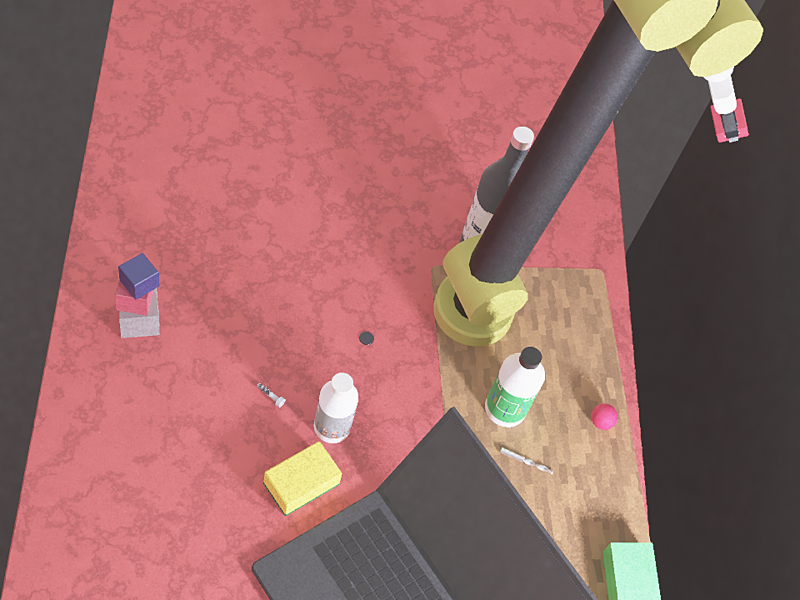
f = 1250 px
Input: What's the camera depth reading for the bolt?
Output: 1.84 m
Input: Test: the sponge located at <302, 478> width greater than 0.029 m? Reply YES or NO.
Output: YES
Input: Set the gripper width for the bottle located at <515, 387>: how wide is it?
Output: 0.06 m
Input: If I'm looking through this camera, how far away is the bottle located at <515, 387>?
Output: 1.78 m
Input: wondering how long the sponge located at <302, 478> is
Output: 0.10 m
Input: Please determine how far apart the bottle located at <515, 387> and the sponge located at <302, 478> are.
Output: 0.33 m
